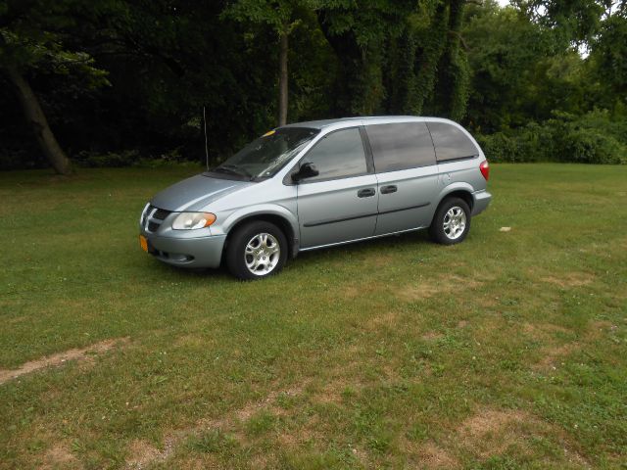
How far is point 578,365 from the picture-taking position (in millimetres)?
3900

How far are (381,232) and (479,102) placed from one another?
92.7ft

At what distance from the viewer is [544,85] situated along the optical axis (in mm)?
33750

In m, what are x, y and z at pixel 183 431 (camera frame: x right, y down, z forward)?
(-0.75, 1.14, 3.16)

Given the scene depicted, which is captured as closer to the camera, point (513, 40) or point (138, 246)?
point (138, 246)

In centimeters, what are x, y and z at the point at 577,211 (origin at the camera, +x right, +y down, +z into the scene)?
(504, -46, 1042)

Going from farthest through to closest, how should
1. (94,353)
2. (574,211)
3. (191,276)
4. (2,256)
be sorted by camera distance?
(574,211), (2,256), (191,276), (94,353)

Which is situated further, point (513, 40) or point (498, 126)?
point (498, 126)

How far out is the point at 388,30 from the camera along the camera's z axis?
14.6 m

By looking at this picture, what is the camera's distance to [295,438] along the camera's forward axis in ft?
10.1

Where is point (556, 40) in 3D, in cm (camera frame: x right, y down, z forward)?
(776, -620, 1741)

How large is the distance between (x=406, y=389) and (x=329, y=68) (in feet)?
60.2

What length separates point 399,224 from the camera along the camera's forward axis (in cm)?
703

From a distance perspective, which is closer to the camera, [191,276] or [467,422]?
[467,422]

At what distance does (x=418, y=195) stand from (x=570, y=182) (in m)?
10.3

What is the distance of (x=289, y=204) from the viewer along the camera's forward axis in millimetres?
6047

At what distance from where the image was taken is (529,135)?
91.1 ft

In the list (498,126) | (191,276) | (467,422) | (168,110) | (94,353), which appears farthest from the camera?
(498,126)

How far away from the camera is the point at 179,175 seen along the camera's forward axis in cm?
1745

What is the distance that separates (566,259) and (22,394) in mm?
6017

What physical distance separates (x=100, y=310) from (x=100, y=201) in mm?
7487

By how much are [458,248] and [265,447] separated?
508 cm

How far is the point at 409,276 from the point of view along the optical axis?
6.07 meters
